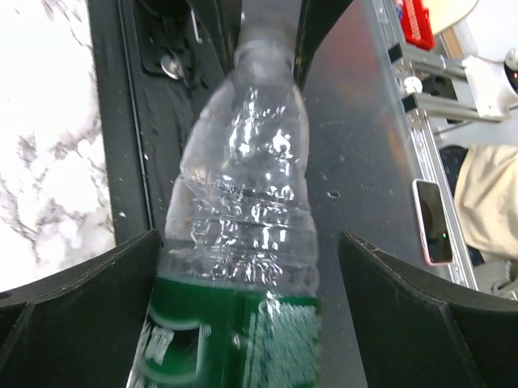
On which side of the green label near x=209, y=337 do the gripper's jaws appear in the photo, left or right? right
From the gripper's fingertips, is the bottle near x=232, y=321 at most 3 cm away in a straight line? no
